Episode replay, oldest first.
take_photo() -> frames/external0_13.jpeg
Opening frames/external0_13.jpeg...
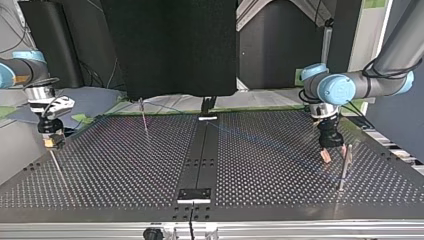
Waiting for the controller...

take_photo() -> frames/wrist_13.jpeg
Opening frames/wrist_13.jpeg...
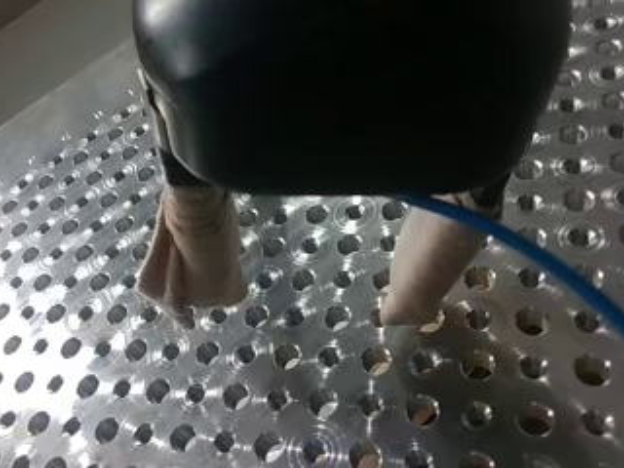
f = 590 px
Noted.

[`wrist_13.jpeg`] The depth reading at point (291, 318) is 0.191 m.
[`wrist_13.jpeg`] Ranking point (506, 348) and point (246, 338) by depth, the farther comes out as point (246, 338).
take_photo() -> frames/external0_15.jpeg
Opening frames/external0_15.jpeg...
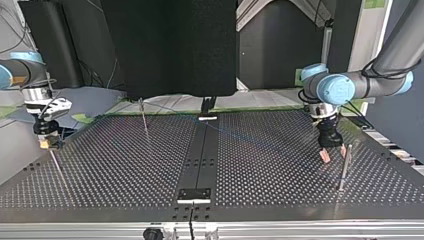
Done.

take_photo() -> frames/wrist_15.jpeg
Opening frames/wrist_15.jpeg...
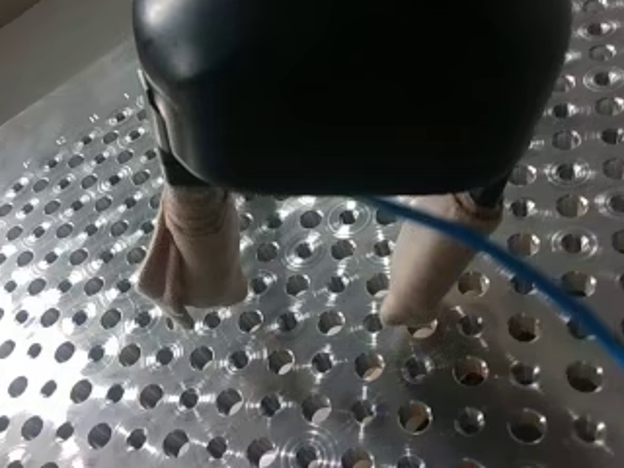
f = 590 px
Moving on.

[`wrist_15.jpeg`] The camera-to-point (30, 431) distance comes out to 0.194 m.
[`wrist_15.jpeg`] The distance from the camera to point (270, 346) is 0.187 m.
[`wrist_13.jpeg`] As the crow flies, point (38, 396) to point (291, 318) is 0.094 m.
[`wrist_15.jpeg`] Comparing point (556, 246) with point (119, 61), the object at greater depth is point (119, 61).
